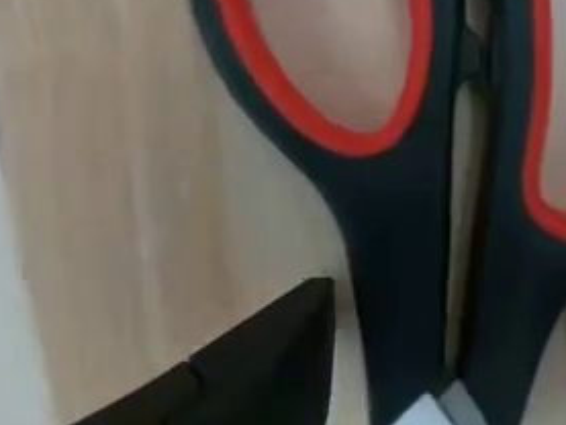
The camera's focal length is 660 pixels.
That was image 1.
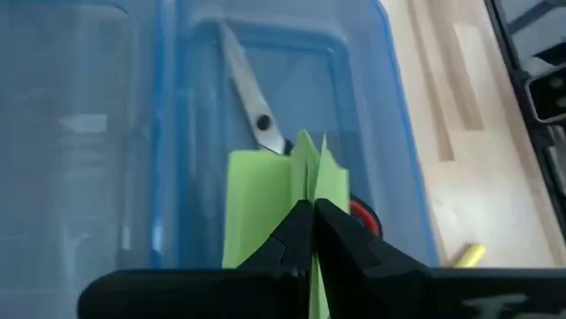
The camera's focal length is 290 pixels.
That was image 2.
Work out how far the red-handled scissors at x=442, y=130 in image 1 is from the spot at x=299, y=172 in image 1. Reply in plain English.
They're about 26 millimeters apart.

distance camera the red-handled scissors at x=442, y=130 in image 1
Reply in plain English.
93 millimeters, roughly.

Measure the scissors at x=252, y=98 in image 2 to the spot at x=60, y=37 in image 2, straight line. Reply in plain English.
About 117 millimeters.

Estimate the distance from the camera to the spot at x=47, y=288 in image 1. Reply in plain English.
It's 123 millimeters away.

